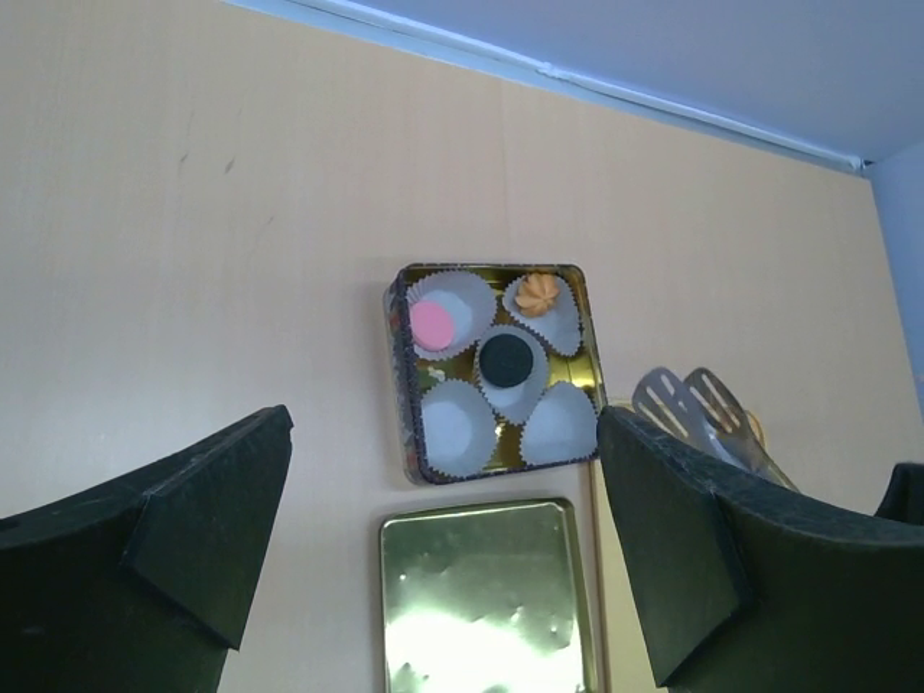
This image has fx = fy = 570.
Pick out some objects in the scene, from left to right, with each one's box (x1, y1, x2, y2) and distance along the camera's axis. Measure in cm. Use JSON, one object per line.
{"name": "square metal tin", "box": [380, 500, 598, 693], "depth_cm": 45.3}
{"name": "square metal tin", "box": [384, 264, 606, 485], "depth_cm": 42.1}
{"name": "white paper cupcake liner", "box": [407, 270, 497, 361], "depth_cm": 48.2}
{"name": "pink round cookie", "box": [410, 300, 455, 352], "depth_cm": 46.7}
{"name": "white paper cupcake liner", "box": [422, 380, 497, 478], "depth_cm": 45.6}
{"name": "white paper cupcake liner", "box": [475, 325, 549, 424], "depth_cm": 47.1}
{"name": "black round cookie", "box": [479, 334, 534, 388], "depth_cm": 47.8}
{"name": "white paper cupcake liner", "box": [502, 276, 582, 357], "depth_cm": 50.6}
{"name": "white paper cupcake liner", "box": [520, 381, 598, 465], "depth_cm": 48.3}

